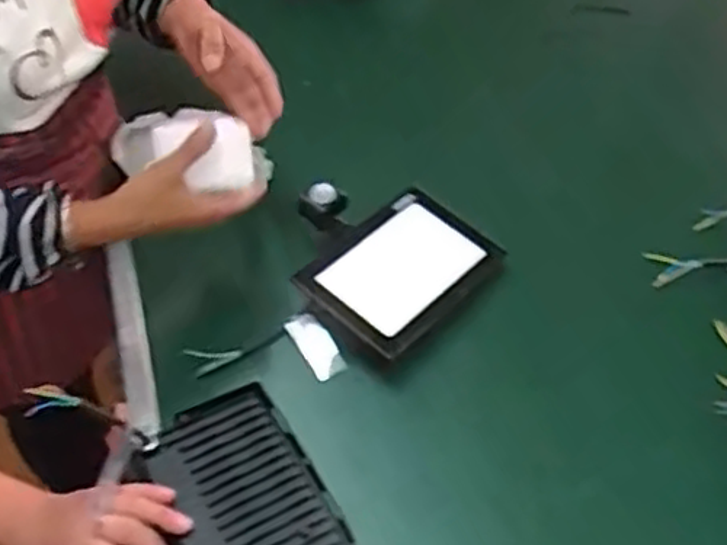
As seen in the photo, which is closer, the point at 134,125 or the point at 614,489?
the point at 614,489

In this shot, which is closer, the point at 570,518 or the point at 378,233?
the point at 570,518

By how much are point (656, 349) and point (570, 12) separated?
700 mm

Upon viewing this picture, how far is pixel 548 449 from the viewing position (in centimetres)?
79.6

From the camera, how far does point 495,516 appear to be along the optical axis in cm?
75.7

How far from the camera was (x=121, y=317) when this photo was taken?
0.859 metres

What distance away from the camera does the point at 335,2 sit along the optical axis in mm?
1313

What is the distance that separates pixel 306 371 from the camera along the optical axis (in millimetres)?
842

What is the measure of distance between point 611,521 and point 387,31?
2.754 feet

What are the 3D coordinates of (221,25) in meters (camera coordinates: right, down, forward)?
(-0.140, -0.245, 0.900)

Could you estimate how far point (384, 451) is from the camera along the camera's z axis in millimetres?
784

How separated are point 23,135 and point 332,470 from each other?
420mm

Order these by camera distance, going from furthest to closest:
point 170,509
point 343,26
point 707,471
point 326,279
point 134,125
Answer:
point 343,26 > point 134,125 > point 326,279 > point 707,471 > point 170,509

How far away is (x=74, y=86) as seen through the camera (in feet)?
2.865

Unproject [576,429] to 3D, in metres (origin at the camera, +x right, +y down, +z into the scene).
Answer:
(0.190, 0.140, 0.806)

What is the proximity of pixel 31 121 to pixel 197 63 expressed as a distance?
0.165 meters

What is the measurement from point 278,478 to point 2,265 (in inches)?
11.72

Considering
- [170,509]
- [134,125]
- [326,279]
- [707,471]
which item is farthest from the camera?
[134,125]

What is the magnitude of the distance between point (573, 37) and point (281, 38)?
1.447 feet

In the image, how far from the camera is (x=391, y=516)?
0.741 m

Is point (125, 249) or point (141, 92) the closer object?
point (125, 249)

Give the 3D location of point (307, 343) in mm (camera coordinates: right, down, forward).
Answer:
(-52, 66, 848)

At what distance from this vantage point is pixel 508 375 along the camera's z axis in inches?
32.92
